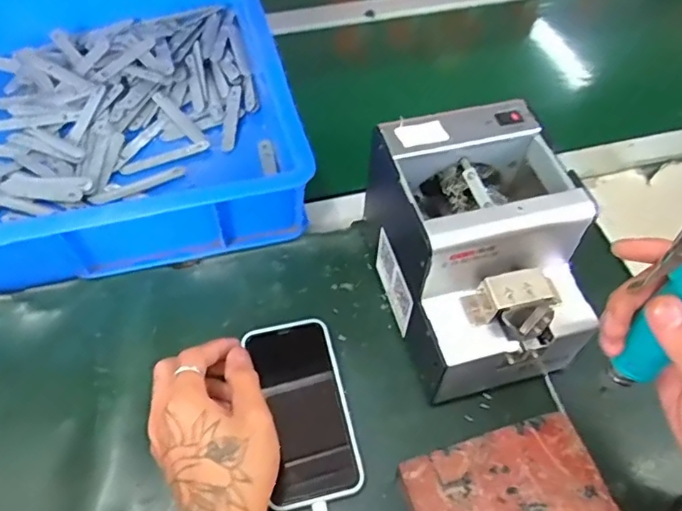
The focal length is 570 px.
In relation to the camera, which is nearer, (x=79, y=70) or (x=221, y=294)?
(x=221, y=294)

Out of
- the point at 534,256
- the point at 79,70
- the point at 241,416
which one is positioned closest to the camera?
the point at 241,416

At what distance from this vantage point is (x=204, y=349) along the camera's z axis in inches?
16.45

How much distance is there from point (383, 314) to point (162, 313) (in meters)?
0.194

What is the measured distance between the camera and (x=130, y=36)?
26.66 inches

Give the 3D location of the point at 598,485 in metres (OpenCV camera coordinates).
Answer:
(0.174, 0.155, 0.385)

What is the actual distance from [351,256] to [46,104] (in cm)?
38.0

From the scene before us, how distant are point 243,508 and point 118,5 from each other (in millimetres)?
663

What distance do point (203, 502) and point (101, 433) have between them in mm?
128

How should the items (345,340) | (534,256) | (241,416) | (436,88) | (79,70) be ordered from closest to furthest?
(241,416) < (534,256) < (345,340) < (79,70) < (436,88)

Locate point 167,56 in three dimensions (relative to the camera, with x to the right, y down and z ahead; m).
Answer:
(-0.203, -0.232, 0.663)

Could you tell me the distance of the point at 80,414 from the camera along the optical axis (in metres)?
0.446

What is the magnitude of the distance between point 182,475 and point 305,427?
56.6cm

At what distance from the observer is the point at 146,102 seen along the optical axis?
2.082 feet

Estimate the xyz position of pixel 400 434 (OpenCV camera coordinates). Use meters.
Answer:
(0.046, 0.138, 0.438)

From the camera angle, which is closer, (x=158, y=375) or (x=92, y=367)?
(x=158, y=375)

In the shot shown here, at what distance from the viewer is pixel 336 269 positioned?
1.725ft

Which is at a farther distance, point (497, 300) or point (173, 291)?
point (173, 291)

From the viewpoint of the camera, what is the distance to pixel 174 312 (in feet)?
1.634

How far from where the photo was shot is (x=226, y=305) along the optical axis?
1.664ft

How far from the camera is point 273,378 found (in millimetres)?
920

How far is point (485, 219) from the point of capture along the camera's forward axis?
382 mm

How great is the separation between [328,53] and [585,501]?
0.706m
